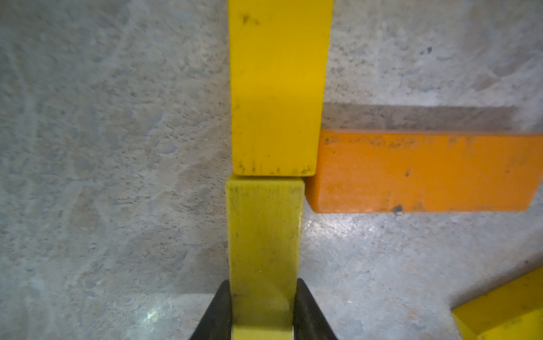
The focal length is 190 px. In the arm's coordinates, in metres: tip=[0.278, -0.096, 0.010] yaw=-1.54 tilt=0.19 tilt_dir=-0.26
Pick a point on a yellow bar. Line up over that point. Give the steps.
Yellow bar: at (264, 202)
Where the gripper would land: (263, 286)
Offset right in the image ~ 0.000 m
Offset up in the image ~ 0.049 m
Image right, in the arm's axes = (cos(yaw), sin(yaw)) = (cos(-1.54), sin(-1.54)) = (0.031, -1.000)
Image up, in the arm's axes = (-sin(yaw), cos(yaw)) = (1.000, 0.031)
Move = offset right * image right + offset up * image up = 0.000 * (0.031, -1.000) + 0.049 * (1.000, 0.031) = (0.049, 0.002) m
Goal = tip + move = (0.278, -0.096) + (0.049, 0.002) = (0.327, -0.094) m
Distance to move = sqrt(0.049**2 + 0.002**2) = 0.049 m
Already lined up (within 0.02 m)? 0.049 >= 0.02, so no
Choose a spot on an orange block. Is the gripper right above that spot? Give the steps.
Orange block: at (379, 171)
Where the gripper would land: (263, 286)
Offset right in the image ~ 0.040 m
Offset up in the image ~ 0.058 m
Image right, in the arm's axes = (cos(yaw), sin(yaw)) = (cos(-1.54), sin(-1.54)) = (0.031, -1.000)
Image up, in the arm's axes = (-sin(yaw), cos(yaw)) = (1.000, 0.031)
Move = offset right * image right + offset up * image up = 0.040 * (0.031, -1.000) + 0.058 * (1.000, 0.031) = (0.059, -0.038) m
Goal = tip + move = (0.278, -0.096) + (0.059, -0.038) = (0.337, -0.134) m
Distance to move = sqrt(0.059**2 + (-0.038)**2) = 0.070 m
Lined up (within 0.02 m)? 0.070 >= 0.02, so no
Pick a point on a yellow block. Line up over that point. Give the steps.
Yellow block: at (479, 319)
Where the gripper would land: (263, 286)
Offset right in the image ~ 0.109 m
Offset up in the image ~ -0.015 m
Image right, in the arm's axes = (cos(yaw), sin(yaw)) = (cos(-1.54), sin(-1.54)) = (0.031, -1.000)
Image up, in the arm's axes = (-sin(yaw), cos(yaw)) = (1.000, 0.031)
Move = offset right * image right + offset up * image up = 0.109 * (0.031, -1.000) + (-0.015) * (1.000, 0.031) = (-0.012, -0.109) m
Goal = tip + move = (0.278, -0.096) + (-0.012, -0.109) = (0.266, -0.205) m
Distance to move = sqrt((-0.012)**2 + (-0.109)**2) = 0.110 m
Already lined up (within 0.02 m)? 0.110 >= 0.02, so no
